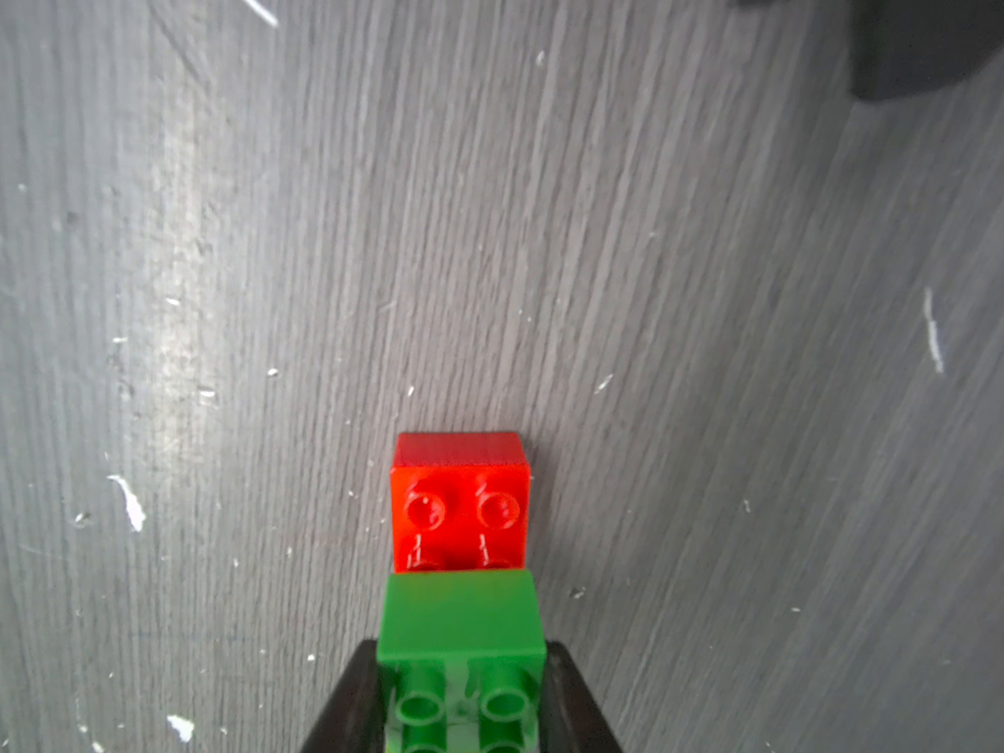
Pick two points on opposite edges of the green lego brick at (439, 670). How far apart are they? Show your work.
Physical size: about 3.0 cm
Edges: (380, 673), (542, 667)
Size in pixels = sqrt((542 - 380)^2 + (673 - 667)^2) = 162 px
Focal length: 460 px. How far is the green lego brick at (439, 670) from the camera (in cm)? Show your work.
Depth = focal length * physical size / size in pixels = 460 * 3.0 / 162 = 8.5 cm
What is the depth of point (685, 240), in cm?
10.9
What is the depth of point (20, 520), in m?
0.122
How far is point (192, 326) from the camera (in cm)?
10.9
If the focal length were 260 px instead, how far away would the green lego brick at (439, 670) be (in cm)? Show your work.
Depth = focal length * physical size / size in pixels = 260 * 3.0 / 162 = 4.8 cm
